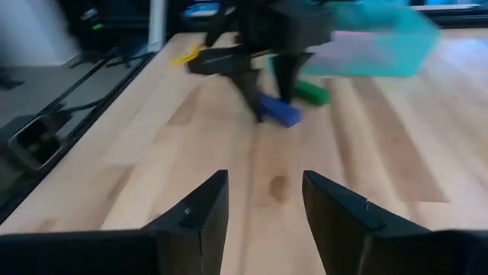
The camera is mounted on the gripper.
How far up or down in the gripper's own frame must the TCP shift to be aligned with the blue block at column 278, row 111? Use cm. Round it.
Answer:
The gripper should go 2 centimeters down.
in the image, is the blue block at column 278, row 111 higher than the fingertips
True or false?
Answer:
True.
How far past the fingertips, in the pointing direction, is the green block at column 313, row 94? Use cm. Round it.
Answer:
~24 centimeters.
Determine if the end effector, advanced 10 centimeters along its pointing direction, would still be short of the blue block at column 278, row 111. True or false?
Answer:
True.
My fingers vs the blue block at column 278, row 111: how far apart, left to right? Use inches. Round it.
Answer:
1 inch to the right.
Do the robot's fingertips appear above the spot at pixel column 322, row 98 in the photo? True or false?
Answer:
False.
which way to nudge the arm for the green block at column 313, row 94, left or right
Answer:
Right.
